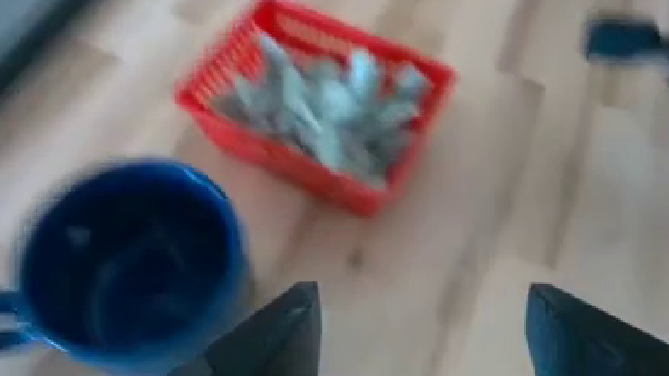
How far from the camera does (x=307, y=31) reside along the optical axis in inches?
15.72

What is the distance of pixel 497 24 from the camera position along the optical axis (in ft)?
1.524

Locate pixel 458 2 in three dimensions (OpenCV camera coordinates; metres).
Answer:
(0.108, -0.160, 0.476)

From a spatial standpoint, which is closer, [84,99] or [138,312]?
[138,312]

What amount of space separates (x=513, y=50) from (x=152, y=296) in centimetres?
33.4

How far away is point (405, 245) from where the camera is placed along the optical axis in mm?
363

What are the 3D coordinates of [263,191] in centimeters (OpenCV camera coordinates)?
(-4.8, 0.3, 38.2)

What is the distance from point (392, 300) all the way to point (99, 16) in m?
0.324

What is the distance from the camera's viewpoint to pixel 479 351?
0.329 meters

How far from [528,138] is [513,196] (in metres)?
0.053

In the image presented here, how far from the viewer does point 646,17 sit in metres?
0.473

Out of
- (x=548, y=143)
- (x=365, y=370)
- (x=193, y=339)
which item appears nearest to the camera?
(x=193, y=339)

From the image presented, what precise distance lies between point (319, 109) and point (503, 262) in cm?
15.9

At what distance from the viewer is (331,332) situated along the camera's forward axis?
0.334 meters

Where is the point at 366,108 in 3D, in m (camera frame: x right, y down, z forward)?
(0.022, -0.052, 0.363)

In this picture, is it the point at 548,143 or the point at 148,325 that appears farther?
the point at 548,143

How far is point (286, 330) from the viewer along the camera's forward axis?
3.23 inches

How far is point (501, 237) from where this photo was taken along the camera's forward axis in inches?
14.44

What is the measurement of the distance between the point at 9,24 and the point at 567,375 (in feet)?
1.593

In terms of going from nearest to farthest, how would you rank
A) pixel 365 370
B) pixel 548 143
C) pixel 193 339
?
pixel 193 339, pixel 365 370, pixel 548 143

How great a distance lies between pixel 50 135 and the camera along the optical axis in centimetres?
40.1

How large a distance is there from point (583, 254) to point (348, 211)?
6.40 inches

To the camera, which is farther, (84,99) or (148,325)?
(84,99)
